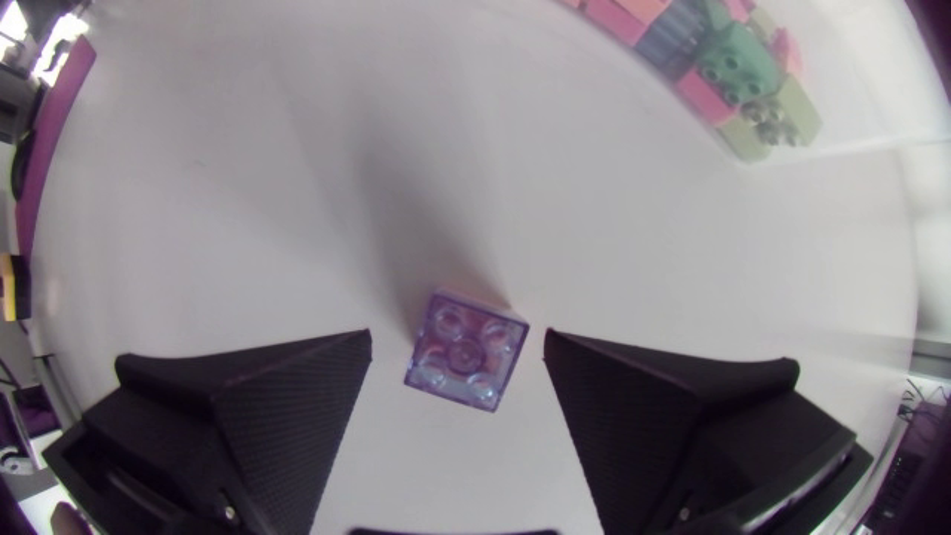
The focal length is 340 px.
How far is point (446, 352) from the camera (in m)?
0.099
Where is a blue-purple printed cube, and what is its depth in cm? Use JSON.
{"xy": [470, 341], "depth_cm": 9.9}
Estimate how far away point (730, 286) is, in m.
0.135
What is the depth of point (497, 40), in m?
0.143
